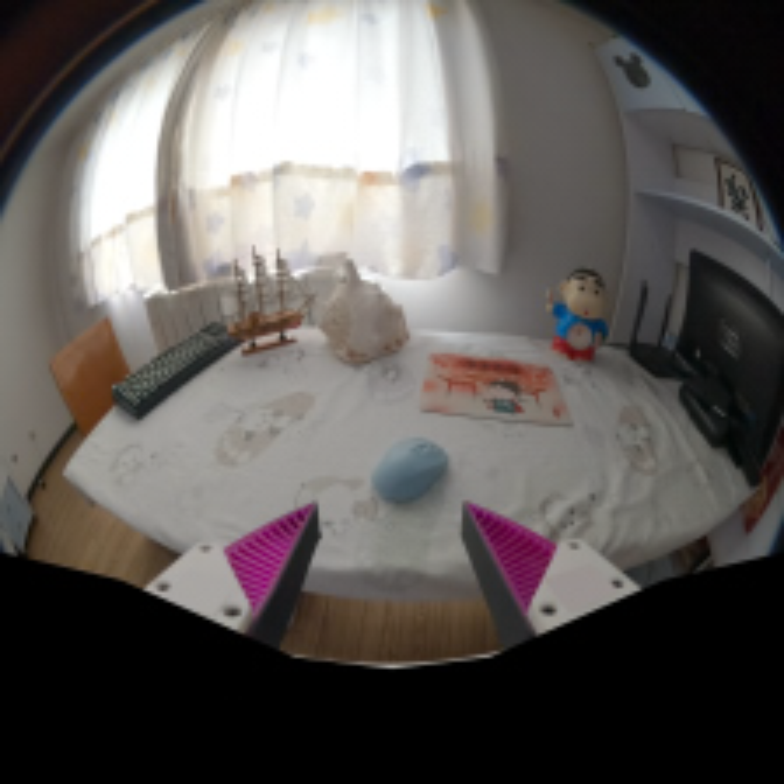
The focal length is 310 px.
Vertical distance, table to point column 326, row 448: 0 cm
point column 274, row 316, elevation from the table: 7 cm
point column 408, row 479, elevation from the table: 2 cm
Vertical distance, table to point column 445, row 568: 0 cm
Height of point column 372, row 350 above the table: 2 cm
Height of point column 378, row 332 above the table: 6 cm
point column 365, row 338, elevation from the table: 5 cm
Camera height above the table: 29 cm
